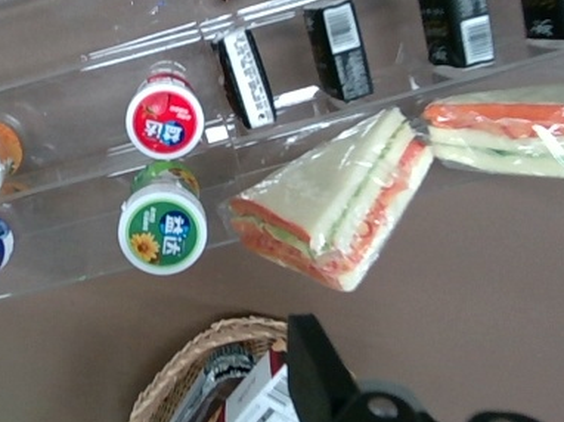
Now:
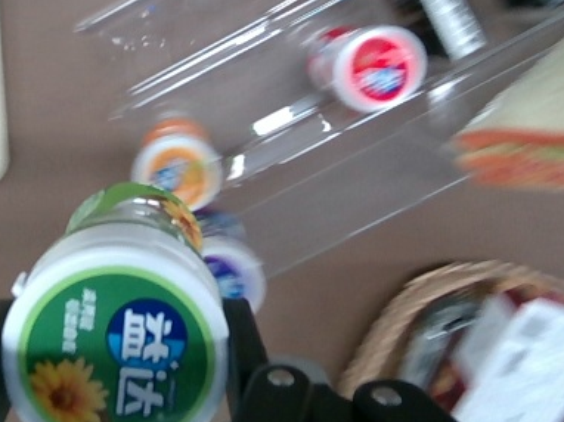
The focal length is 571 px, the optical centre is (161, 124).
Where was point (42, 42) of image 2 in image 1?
out of view
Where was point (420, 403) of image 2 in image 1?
on the gripper
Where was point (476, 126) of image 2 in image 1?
[246, 194]
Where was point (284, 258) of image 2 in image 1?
[100, 275]
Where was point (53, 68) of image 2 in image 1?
out of view
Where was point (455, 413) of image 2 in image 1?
out of view
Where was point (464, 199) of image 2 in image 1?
hidden
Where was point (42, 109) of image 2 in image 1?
out of view
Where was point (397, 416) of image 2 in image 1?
on the gripper
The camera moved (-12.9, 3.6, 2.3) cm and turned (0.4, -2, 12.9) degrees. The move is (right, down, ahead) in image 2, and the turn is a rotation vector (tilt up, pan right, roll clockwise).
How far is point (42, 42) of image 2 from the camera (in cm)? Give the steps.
Match in image 1: out of view, so can't triangulate
Depth ~ 54.3 cm
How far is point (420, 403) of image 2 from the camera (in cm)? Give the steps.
Match in image 1: it moves with the camera, so can't triangulate
Depth ~ 9.6 cm
